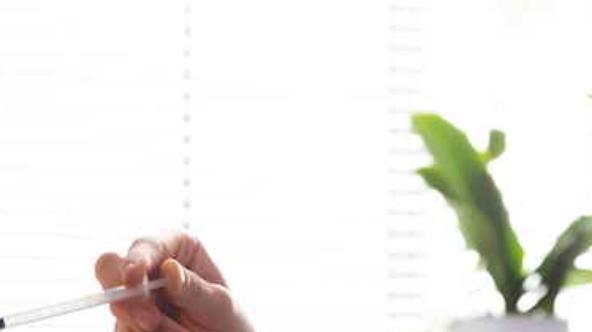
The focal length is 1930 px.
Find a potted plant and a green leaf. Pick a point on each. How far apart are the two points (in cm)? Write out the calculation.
Potted plant: pixel (526, 321), depth ~ 202.8 cm
Green leaf: pixel (474, 199), depth ~ 204.4 cm
Difference across the image ~ 13.9 cm
Depth difference = 204.4 - 202.8 = 1.6 cm
Total distance = sqrt(difference across the image**2 + depth difference**2) = sqrt(13.9**2 + 1.6**2) = 14.0 cm
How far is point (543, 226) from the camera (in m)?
2.314
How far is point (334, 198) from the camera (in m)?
2.264
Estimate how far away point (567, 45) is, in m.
2.318
